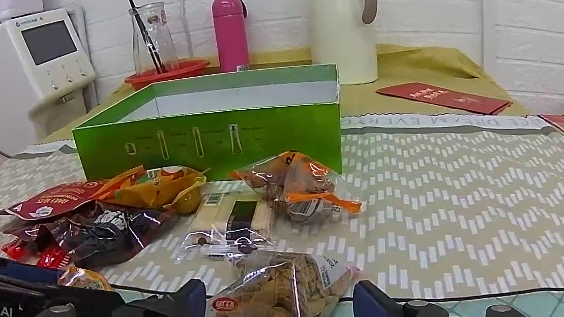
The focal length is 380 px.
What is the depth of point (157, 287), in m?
0.235
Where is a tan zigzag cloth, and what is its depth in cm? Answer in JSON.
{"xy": [458, 208], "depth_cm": 27.5}
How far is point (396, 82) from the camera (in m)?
0.679
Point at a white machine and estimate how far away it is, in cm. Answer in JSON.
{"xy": [41, 61], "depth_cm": 70.6}
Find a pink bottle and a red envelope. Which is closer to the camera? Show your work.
Pink bottle: at (230, 33), depth: about 72.4 cm
Red envelope: at (443, 97), depth: about 55.8 cm
Compare the depths: 55.8 < 72.4
Closer: red envelope
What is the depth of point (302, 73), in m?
0.509
